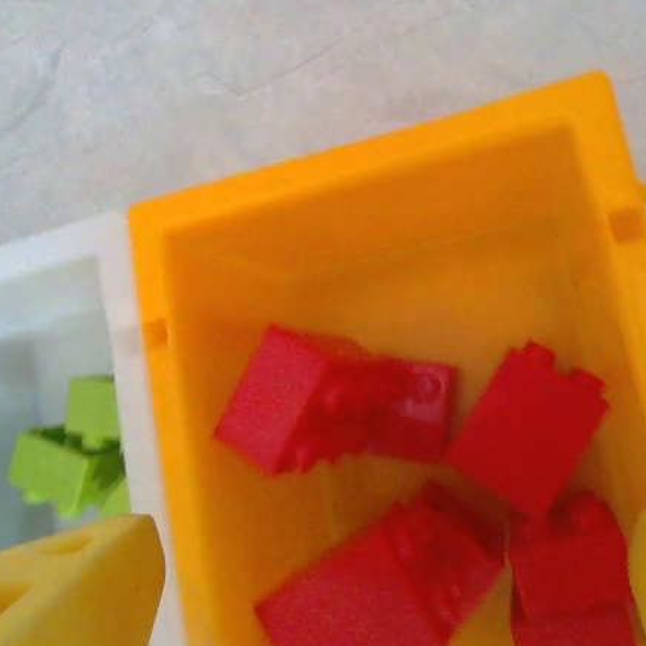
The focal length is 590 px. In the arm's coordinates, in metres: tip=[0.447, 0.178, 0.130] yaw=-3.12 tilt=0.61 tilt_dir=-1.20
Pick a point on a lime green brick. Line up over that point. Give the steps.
Lime green brick: at (91, 417)
Going straight down, the gripper lands at: (456, 474)
Error right in the image ≈ -0.126 m
Error up in the image ≈ 0.016 m
Image right, in the arm's axes = (cos(yaw), sin(yaw)) = (cos(-3.12), sin(-3.12)) = (-1.000, -0.022)
Image up, in the arm's axes = (-sin(yaw), cos(yaw)) = (0.022, -1.000)
Move = error right · image right + error up · image up = -0.126 · (-1.000, -0.022) + 0.016 · (0.022, -1.000) = (0.126, -0.013) m
New position = tip + move = (0.447, 0.178) + (0.126, -0.013) = (0.573, 0.165) m
Distance to move = √(0.126² + (-0.013)²) = 0.127 m
Lined up before the move (within 0.02 m)? 0.127 ≥ 0.02, so no
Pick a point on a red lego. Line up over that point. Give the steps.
Red lego: at (521, 441)
Going straight down, the gripper lands at: (456, 474)
Error right in the image ≈ 0.019 m
Error up in the image ≈ 0.010 m
Image right, in the arm's axes = (cos(yaw), sin(yaw)) = (cos(-3.12), sin(-3.12)) = (-1.000, -0.022)
Image up, in the arm's axes = (-sin(yaw), cos(yaw)) = (0.022, -1.000)
Move = error right · image right + error up · image up = 0.019 · (-1.000, -0.022) + 0.010 · (0.022, -1.000) = (-0.019, -0.010) m
New position = tip + move = (0.447, 0.178) + (-0.019, -0.010) = (0.428, 0.168) m
Distance to move = √((-0.019)² + (-0.010)²) = 0.021 m
Lined up before the move (within 0.02 m)? 0.021 ≥ 0.02, so no
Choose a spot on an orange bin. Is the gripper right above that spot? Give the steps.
Orange bin: at (475, 232)
Going straight down, the gripper lands at: (456, 474)
Error right in the image ≈ 0.006 m
Error up in the image ≈ 0.076 m
Image right, in the arm's axes = (cos(yaw), sin(yaw)) = (cos(-3.12), sin(-3.12)) = (-1.000, -0.022)
Image up, in the arm's axes = (-sin(yaw), cos(yaw)) = (0.022, -1.000)
Move = error right · image right + error up · image up = 0.006 · (-1.000, -0.022) + 0.076 · (0.022, -1.000) = (-0.004, -0.076) m
New position = tip + move = (0.447, 0.178) + (-0.004, -0.076) = (0.443, 0.102) m
Distance to move = √((-0.004)² + (-0.076)²) = 0.076 m
Lined up (within 0.02 m)? 0.076 ≥ 0.02, so no
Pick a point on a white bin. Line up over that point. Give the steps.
White bin: at (20, 317)
Going straight down, the gripper lands at: (456, 474)
Error right in the image ≈ -0.150 m
Error up in the image ≈ 0.051 m
Image right, in the arm's axes = (cos(yaw), sin(yaw)) = (cos(-3.12), sin(-3.12)) = (-1.000, -0.022)
Image up, in the arm's axes = (-sin(yaw), cos(yaw)) = (0.022, -1.000)
Move = error right · image right + error up · image up = -0.150 · (-1.000, -0.022) + 0.051 · (0.022, -1.000) = (0.151, -0.048) m
New position = tip + move = (0.447, 0.178) + (0.151, -0.048) = (0.598, 0.130) m
Distance to move = √(0.151² + (-0.048)²) = 0.158 m
Lined up before the move (within 0.02 m)? 0.158 ≥ 0.02, so no
